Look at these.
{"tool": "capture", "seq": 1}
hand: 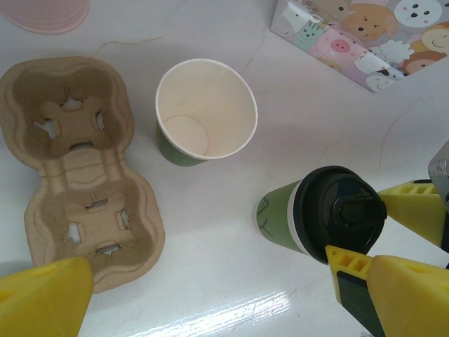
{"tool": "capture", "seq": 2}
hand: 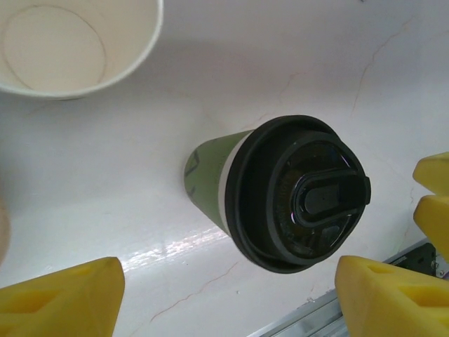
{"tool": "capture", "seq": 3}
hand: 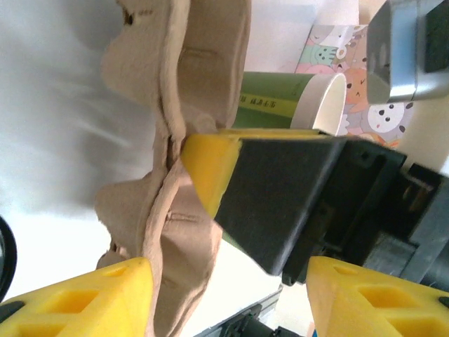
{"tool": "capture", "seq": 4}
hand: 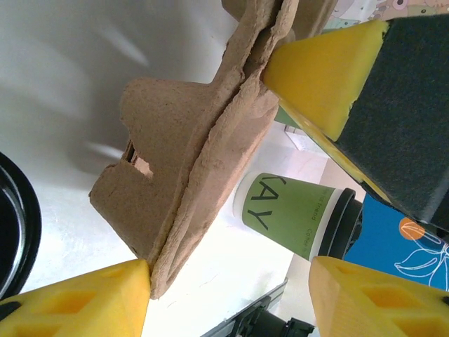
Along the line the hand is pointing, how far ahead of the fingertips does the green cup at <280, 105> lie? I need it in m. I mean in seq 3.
0.127

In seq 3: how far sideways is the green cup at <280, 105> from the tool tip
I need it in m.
right by 0.037

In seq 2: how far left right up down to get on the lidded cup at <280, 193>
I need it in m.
right by 0.026 and up by 0.001

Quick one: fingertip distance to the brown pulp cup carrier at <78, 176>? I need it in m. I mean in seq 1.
0.198

